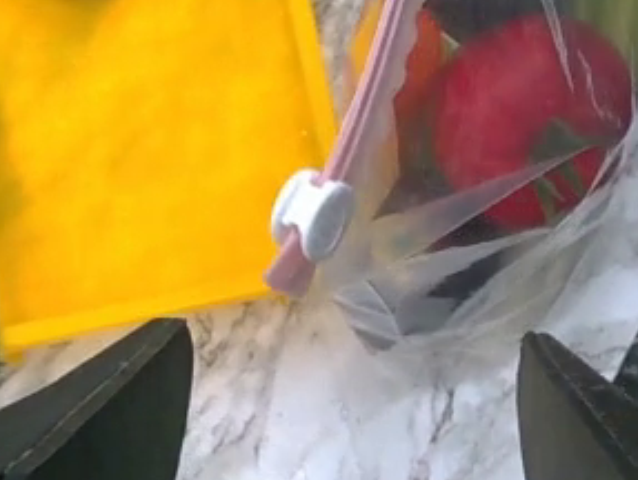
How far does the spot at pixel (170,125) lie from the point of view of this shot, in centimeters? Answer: About 52.4 cm.
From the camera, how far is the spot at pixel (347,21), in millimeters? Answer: About 532 mm.
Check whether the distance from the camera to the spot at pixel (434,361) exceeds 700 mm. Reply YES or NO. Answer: NO.
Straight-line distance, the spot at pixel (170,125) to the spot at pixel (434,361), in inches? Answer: About 8.2 in.
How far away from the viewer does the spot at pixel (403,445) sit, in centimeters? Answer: About 45.4 cm.
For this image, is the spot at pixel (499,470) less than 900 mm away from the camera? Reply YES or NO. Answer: YES.
